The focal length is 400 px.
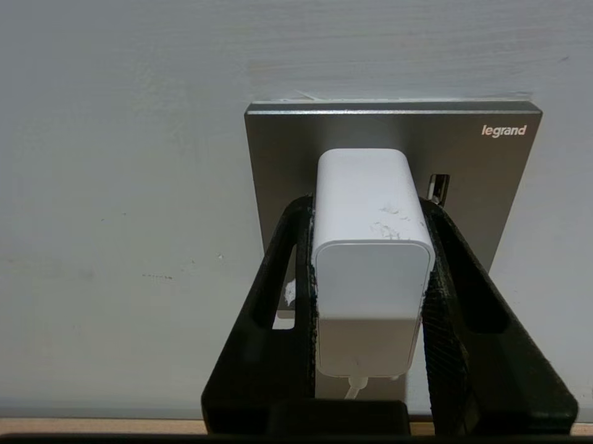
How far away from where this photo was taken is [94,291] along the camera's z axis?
198mm

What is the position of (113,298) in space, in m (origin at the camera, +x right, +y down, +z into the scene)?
(-0.087, 0.037, 0.200)

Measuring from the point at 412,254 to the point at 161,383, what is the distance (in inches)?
7.83

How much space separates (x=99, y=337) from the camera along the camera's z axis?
218 mm

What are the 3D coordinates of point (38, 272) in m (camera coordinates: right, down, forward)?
(-0.118, 0.023, 0.193)

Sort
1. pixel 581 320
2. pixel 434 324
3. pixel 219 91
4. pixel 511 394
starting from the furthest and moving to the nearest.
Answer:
pixel 581 320 > pixel 219 91 > pixel 434 324 > pixel 511 394

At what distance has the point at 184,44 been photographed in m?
0.13

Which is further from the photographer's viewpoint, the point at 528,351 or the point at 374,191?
the point at 374,191

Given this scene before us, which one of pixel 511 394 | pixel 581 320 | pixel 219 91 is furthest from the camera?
pixel 581 320

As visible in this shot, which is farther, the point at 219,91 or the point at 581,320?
the point at 581,320

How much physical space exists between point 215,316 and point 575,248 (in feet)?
0.55

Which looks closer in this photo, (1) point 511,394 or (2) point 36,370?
(1) point 511,394

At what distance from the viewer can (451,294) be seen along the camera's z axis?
88mm

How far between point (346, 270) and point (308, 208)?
3.1 centimetres

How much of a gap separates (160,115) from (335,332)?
0.310 ft

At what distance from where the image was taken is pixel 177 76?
135 millimetres

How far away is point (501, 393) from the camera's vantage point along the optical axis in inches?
2.59

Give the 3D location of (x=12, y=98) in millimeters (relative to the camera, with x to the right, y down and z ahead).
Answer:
(-97, -42, 145)

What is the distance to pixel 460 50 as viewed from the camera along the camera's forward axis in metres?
0.12

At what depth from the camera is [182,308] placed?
0.20 m

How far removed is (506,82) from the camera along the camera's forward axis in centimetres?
12.6

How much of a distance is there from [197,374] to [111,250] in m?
0.09

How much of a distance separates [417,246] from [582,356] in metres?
0.18
